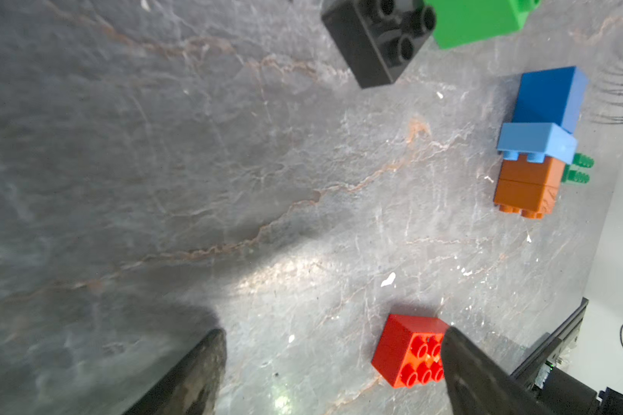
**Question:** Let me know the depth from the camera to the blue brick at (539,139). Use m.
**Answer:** 0.176 m, roughly.

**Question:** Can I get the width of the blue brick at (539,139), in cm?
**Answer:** About 2.6 cm across.

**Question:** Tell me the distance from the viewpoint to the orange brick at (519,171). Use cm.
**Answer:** About 19.8 cm from the camera.

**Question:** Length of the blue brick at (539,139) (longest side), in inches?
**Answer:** About 2.5 in.

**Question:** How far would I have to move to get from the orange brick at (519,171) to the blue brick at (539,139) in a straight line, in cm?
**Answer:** approx 2.9 cm

